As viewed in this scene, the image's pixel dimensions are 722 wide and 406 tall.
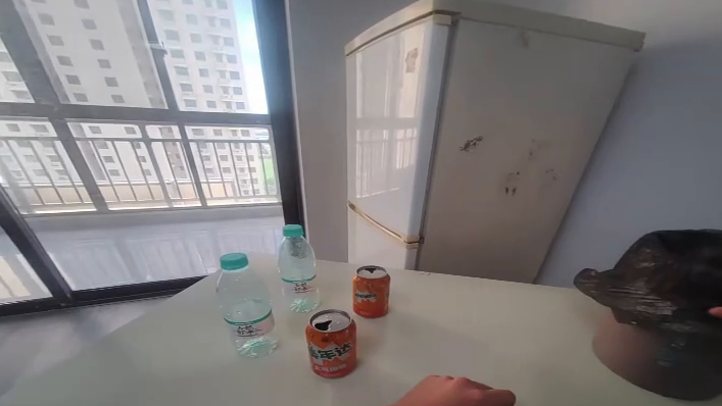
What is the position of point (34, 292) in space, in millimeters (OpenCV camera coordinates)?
(-4178, 1545, 4099)

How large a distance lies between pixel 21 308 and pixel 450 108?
2.535 meters

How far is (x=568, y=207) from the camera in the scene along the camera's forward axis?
3.101ft

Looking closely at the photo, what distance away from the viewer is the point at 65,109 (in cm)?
231.3

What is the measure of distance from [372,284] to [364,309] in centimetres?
6.9

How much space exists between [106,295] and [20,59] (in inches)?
70.93

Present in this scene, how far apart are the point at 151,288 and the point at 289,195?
878mm

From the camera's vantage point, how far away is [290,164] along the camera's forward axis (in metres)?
1.697

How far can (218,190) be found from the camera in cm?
321.1

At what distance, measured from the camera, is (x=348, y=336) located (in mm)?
368

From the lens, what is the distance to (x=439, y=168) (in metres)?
0.760

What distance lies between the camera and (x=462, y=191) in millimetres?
800

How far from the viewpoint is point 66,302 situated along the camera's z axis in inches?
70.07

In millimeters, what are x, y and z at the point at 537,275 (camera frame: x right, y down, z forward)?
(662, 357, 1102)

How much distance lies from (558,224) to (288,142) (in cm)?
125.9

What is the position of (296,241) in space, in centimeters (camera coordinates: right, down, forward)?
(-11.8, 9.8, 58.6)

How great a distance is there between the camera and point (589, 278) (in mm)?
451
